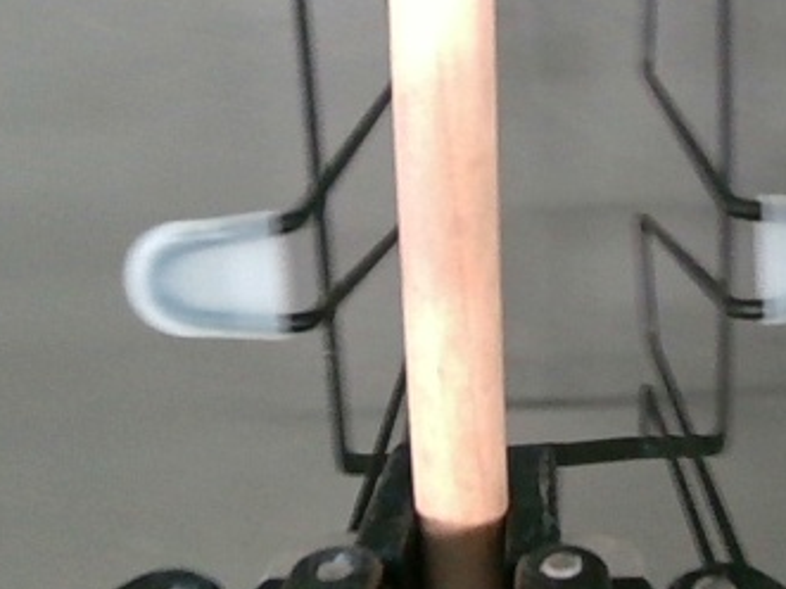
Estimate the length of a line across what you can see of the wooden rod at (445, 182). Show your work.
Physical size ≈ 1.3 cm
Opposite edges: (397, 184), (496, 180)
Apparent size = √((496 - 397)² + (184 - 180)²) = 99 px
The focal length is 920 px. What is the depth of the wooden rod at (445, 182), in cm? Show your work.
Distance from the camera = focal length × physical size / apparent size = 920 × 1.3 / 99 = 12.1 cm
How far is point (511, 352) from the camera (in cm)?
41.6
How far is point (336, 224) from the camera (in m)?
0.41
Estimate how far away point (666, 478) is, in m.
0.42
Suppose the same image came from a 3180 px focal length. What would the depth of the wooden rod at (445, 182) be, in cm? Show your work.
Distance from the camera = focal length × physical size / apparent size = 3180 × 1.3 / 99 = 41.8 cm
